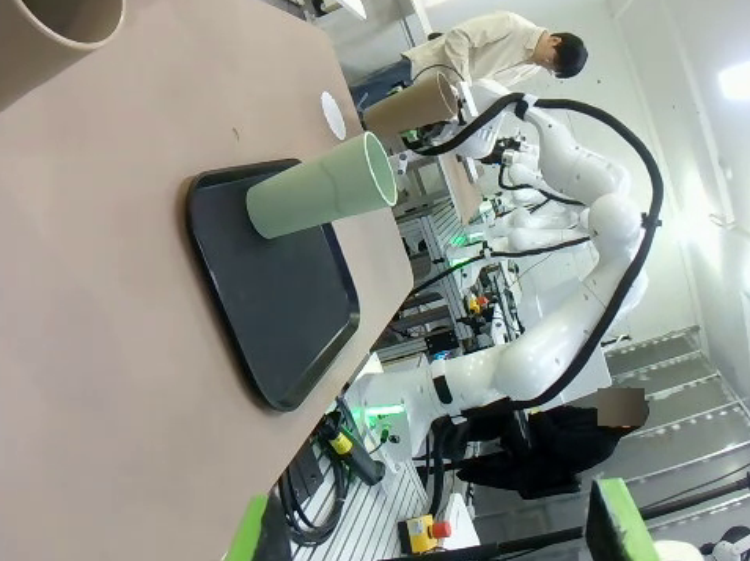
Someone says the mint green cup seen at (341, 184) is farther from the camera than the tan cup seen at (8, 52). Are they right? -> Yes.
If a background remover erased everything farther away than the nearer of the mint green cup seen at (341, 184) and the tan cup seen at (8, 52), would the mint green cup seen at (341, 184) be erased? -> Yes.
Rotating the image by a full turn, which half holds the tan cup seen at (8, 52), right or left? -> Left.
Suppose the tan cup seen at (8, 52) gets bumped leftward in the photo. Does that move it toward the centre? -> No.
